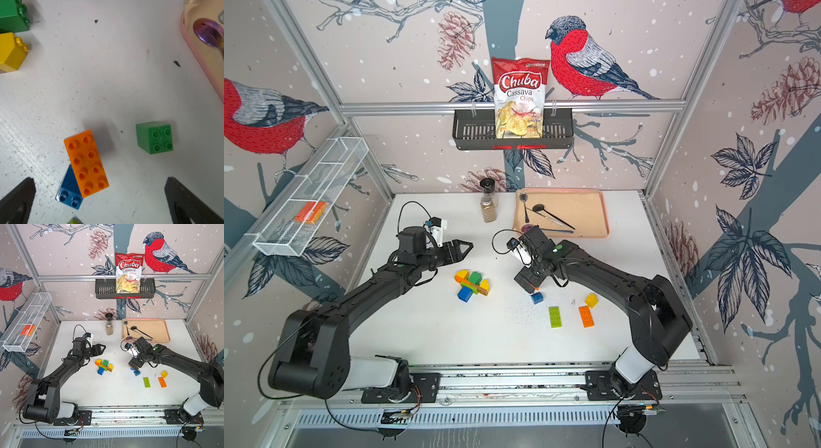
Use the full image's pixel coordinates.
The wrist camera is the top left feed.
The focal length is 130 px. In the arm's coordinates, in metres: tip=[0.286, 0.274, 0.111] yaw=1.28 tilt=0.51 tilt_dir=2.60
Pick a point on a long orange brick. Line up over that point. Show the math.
Long orange brick: pixel (86, 163)
Spot straight below the gripper: (93, 159)
Offset right in the picture ≈ -0.007 m
Offset up in the picture ≈ -0.004 m
Picture right, in the arm's axes = (cos(yaw), sin(yaw)) = (cos(1.28), sin(1.28)) = (0.287, 0.958)
Picture up, in the arm's axes = (-sin(yaw), cos(yaw)) = (-0.958, 0.287)
Move = offset right × picture right + offset up × picture up = -0.007 × (0.287, 0.958) + (-0.004) × (-0.958, 0.287) = (0.002, -0.008) m
Goal = tip + move = (0.286, 0.274) + (0.002, -0.008) = (0.288, 0.266) m
Distance to move = √(0.002² + (-0.008)²) = 0.008 m
Lined up before moving (within 0.02 m)? 0.008 < 0.02, so yes
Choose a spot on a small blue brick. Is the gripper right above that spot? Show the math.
Small blue brick: pixel (69, 193)
Spot straight below the gripper: (93, 159)
Offset right in the picture ≈ -0.026 m
Offset up in the picture ≈ -0.045 m
Picture right, in the arm's axes = (cos(yaw), sin(yaw)) = (cos(1.28), sin(1.28)) = (0.287, 0.958)
Picture up, in the arm's axes = (-sin(yaw), cos(yaw)) = (-0.958, 0.287)
Move = offset right × picture right + offset up × picture up = -0.026 × (0.287, 0.958) + (-0.045) × (-0.958, 0.287) = (0.036, -0.038) m
Goal = tip + move = (0.286, 0.274) + (0.036, -0.038) = (0.322, 0.236) m
Distance to move = √(0.036² + (-0.038)²) = 0.052 m
Lined up (within 0.02 m)? 0.052 ≥ 0.02, so no
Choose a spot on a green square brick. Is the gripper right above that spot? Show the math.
Green square brick: pixel (154, 137)
Spot straight below the gripper: (93, 159)
Offset right in the picture ≈ 0.077 m
Offset up in the picture ≈ 0.020 m
Picture right, in the arm's axes = (cos(yaw), sin(yaw)) = (cos(1.28), sin(1.28)) = (0.287, 0.958)
Picture up, in the arm's axes = (-sin(yaw), cos(yaw)) = (-0.958, 0.287)
Move = offset right × picture right + offset up × picture up = 0.077 × (0.287, 0.958) + 0.020 × (-0.958, 0.287) = (0.003, 0.080) m
Goal = tip + move = (0.286, 0.274) + (0.003, 0.080) = (0.289, 0.354) m
Distance to move = √(0.003² + 0.080²) = 0.080 m
Lined up (within 0.02 m)? 0.080 ≥ 0.02, so no
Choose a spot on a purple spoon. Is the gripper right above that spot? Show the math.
Purple spoon: pixel (209, 33)
Spot straight below the gripper: (93, 159)
Offset right in the picture ≈ 0.180 m
Offset up in the picture ≈ 0.161 m
Picture right, in the arm's axes = (cos(yaw), sin(yaw)) = (cos(1.28), sin(1.28)) = (0.287, 0.958)
Picture up, in the arm's axes = (-sin(yaw), cos(yaw)) = (-0.958, 0.287)
Move = offset right × picture right + offset up × picture up = 0.180 × (0.287, 0.958) + 0.161 × (-0.958, 0.287) = (-0.103, 0.219) m
Goal = tip + move = (0.286, 0.274) + (-0.103, 0.219) = (0.183, 0.493) m
Distance to move = √((-0.103)² + 0.219²) = 0.242 m
Lined up (within 0.02 m)? 0.242 ≥ 0.02, so no
